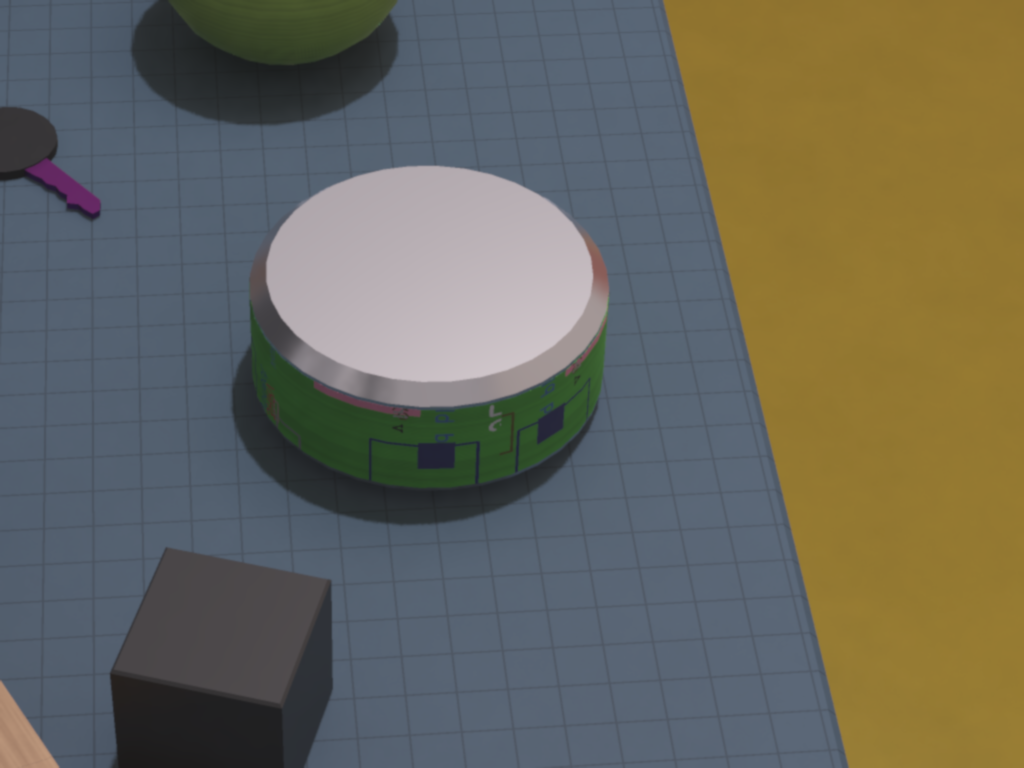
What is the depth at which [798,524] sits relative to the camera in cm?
177.4

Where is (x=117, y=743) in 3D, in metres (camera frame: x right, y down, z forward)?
(-0.082, 0.075, 0.607)

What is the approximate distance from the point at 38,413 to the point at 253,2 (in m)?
0.13

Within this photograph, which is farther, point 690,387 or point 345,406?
point 690,387

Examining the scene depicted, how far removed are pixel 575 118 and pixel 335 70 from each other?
0.07 metres

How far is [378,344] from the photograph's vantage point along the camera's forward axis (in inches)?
26.26

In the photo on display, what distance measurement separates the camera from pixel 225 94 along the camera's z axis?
2.587 feet

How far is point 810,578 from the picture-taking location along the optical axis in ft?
5.71

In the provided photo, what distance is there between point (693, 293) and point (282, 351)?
0.12 metres

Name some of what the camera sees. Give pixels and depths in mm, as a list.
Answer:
- can (428, 327): 672 mm

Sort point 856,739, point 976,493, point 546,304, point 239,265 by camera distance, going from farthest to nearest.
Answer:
point 976,493
point 856,739
point 239,265
point 546,304

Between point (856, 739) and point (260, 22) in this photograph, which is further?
point (856, 739)

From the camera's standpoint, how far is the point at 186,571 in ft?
2.01

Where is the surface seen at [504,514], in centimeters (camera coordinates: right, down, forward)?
(-0.2, 3.0, 67.8)

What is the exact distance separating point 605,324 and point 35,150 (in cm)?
17.3

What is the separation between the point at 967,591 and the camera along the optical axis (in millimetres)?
1739

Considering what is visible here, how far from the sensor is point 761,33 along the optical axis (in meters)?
2.13

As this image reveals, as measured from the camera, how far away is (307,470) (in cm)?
68.6
